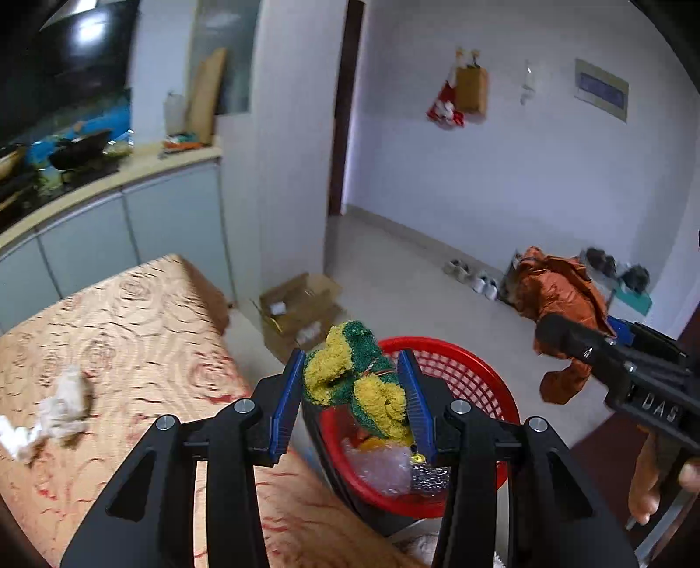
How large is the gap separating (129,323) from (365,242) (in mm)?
1807

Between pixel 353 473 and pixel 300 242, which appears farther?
pixel 300 242

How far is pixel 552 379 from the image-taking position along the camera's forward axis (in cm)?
12.2

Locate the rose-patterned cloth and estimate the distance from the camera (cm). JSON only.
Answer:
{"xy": [131, 323], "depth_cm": 26.0}

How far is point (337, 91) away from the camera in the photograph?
1.669 metres

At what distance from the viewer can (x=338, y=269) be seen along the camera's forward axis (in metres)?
1.645

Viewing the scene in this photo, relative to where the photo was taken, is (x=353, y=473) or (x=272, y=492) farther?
(x=353, y=473)

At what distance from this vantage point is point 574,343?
0.320 feet

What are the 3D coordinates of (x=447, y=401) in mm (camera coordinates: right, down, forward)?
(32, 36, 79)

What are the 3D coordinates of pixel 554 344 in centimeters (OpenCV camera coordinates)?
(11.1, 2.9, 11.2)

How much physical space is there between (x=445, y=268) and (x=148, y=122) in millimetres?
2007

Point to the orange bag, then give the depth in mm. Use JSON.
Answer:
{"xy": [556, 297], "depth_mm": 121}

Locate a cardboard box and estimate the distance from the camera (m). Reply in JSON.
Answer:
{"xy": [298, 306], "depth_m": 1.016}

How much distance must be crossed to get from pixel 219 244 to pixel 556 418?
168.7 centimetres

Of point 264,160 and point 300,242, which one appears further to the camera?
point 300,242

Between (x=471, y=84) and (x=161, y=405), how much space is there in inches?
75.52

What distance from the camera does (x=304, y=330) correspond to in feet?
3.357

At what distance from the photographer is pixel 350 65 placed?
1583mm

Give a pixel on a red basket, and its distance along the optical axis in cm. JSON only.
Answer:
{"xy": [473, 372], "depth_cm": 28.9}

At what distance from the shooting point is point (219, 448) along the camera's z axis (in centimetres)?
5.5

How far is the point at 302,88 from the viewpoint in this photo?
25.83 inches
